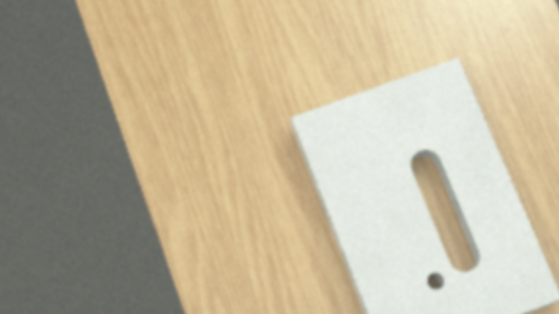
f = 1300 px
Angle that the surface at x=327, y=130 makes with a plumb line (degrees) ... 90
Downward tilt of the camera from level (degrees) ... 77
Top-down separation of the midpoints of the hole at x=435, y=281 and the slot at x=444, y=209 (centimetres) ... 6
